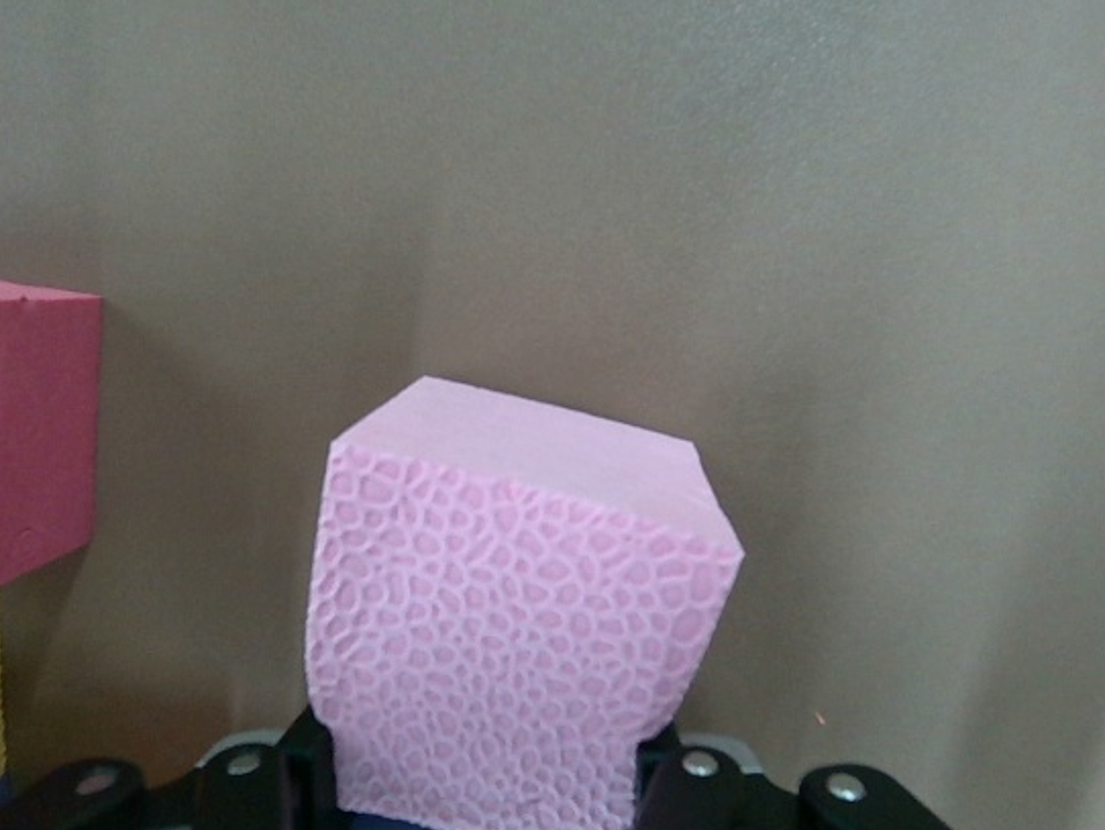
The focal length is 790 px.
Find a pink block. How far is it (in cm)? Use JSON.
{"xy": [527, 559], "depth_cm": 11.7}
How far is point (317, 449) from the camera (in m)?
0.180
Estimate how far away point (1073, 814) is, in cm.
18.3
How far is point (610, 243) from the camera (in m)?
0.167
